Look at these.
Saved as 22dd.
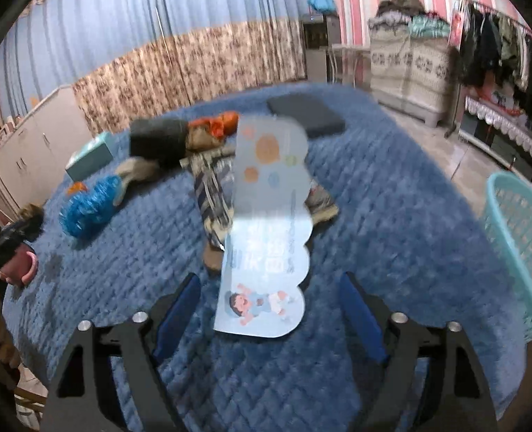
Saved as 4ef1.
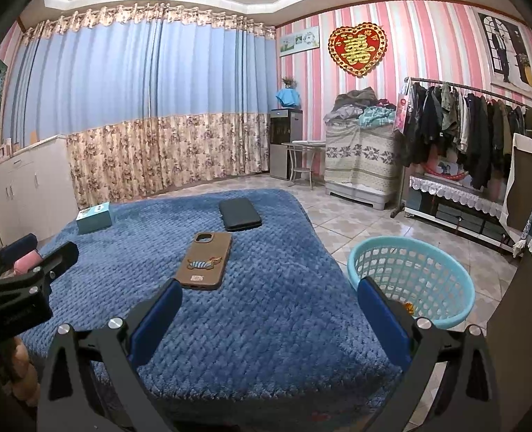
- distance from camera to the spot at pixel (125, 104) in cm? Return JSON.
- {"value_cm": 180.8}
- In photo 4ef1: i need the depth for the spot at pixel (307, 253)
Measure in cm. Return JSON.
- {"value_cm": 38.1}
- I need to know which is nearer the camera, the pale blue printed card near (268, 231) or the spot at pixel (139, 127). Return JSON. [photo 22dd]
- {"value": "pale blue printed card near (268, 231)"}
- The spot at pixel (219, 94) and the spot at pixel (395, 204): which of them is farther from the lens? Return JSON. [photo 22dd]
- {"value": "spot at pixel (219, 94)"}
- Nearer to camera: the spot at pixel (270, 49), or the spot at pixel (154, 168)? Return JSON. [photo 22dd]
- {"value": "spot at pixel (154, 168)"}
